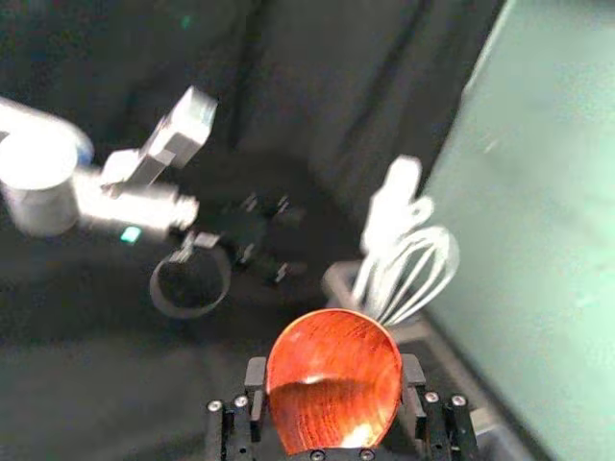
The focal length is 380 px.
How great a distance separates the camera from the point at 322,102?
0.850 meters

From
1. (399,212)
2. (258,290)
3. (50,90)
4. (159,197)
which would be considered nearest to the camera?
(399,212)

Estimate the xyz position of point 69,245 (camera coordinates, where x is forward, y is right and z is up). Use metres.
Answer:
(0.482, -0.304, -0.018)

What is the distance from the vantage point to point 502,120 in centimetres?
79.0

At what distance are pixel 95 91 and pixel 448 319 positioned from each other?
3.004 feet

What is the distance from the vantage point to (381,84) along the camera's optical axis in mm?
851

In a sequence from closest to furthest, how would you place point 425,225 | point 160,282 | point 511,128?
point 160,282
point 511,128
point 425,225

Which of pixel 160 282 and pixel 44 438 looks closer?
pixel 44 438

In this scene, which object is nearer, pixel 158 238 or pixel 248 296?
pixel 158 238

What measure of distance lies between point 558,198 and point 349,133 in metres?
0.463

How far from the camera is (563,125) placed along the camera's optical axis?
2.257ft

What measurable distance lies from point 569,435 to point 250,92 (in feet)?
2.994

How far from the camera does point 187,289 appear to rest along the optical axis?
48.1 centimetres

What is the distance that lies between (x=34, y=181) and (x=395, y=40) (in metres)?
0.725

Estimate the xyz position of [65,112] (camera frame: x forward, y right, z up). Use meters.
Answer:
(0.711, -0.457, 0.225)

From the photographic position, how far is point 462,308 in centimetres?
89.5

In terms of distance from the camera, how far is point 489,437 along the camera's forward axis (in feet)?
0.810

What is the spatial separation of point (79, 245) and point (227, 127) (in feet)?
1.414

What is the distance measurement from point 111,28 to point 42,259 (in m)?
0.432

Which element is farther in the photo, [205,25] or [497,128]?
[497,128]

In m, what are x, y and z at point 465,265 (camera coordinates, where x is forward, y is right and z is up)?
(0.884, 0.372, -0.080)

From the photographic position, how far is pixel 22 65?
650 mm

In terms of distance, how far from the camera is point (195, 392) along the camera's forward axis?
0.378m
